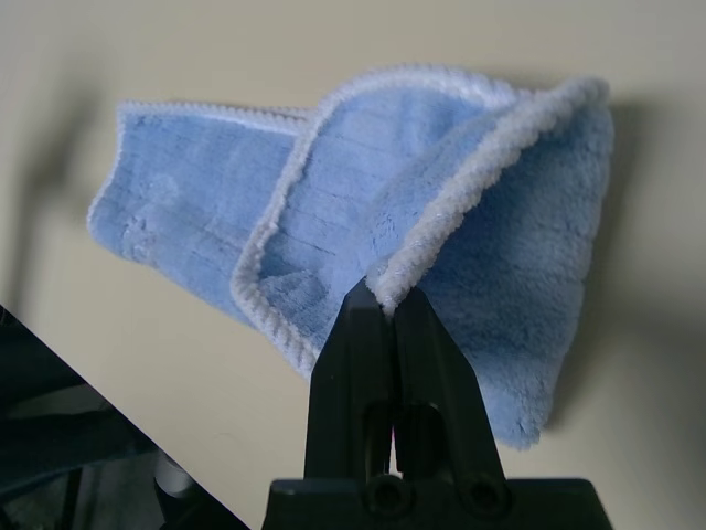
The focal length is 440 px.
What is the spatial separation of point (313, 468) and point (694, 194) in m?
0.16

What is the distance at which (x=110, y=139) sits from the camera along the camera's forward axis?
0.33 m

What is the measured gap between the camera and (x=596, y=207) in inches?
5.87

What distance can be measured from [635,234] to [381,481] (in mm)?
143

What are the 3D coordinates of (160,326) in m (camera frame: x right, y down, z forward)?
(-0.130, 0.043, 0.302)

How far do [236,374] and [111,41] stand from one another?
0.863ft

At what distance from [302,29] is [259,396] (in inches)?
8.03

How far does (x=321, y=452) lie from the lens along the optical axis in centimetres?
7.4

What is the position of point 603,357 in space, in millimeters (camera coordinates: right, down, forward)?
(96, 35, 161)

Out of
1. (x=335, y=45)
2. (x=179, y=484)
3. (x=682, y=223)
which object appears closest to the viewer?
(x=682, y=223)

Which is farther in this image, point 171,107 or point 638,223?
point 171,107

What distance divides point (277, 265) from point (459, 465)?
0.510ft

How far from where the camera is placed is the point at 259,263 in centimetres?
21.5

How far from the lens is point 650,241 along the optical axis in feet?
0.50

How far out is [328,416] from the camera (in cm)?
8.0

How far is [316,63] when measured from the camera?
224 mm

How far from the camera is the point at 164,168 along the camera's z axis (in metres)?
0.28

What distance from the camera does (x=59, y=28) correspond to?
14.32 inches

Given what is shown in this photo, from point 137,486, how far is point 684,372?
4.518ft

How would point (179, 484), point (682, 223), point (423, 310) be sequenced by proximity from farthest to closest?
point (179, 484) > point (682, 223) > point (423, 310)

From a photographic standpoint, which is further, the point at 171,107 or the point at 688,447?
the point at 171,107

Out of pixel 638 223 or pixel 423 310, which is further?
pixel 638 223

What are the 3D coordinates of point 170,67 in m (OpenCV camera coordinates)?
(-0.116, -0.129, 0.284)
